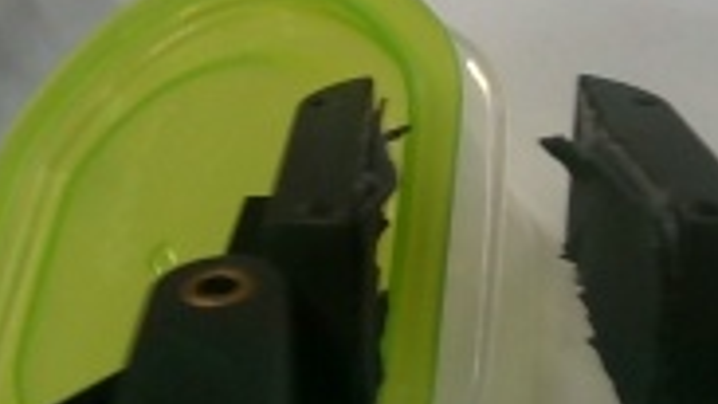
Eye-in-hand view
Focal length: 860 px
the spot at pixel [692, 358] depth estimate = 77 millimetres
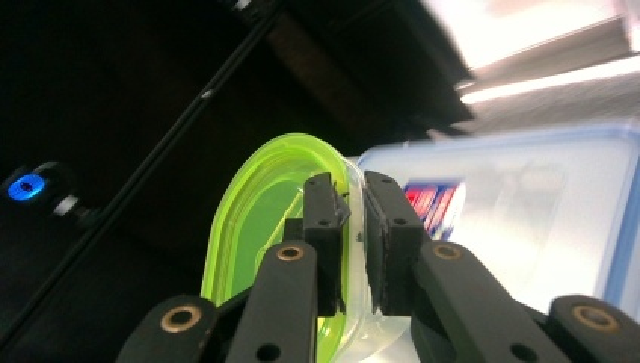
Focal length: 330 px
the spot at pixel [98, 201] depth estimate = 1007 millimetres
